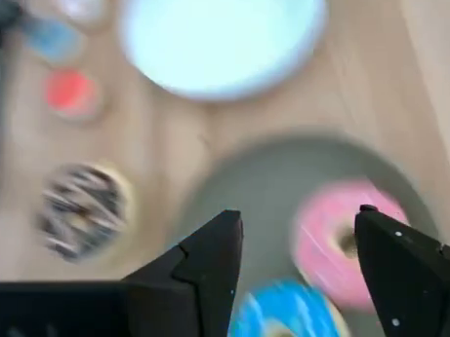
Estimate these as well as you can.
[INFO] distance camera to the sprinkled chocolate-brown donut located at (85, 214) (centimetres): 25.1
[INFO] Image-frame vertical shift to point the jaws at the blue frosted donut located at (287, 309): down
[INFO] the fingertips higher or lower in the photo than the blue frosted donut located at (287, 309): higher
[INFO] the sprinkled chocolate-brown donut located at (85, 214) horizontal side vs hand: left
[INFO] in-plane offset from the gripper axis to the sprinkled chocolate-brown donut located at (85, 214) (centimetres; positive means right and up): (-15.6, -7.1)
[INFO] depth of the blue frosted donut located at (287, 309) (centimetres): 20.1
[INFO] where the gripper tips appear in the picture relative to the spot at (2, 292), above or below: above
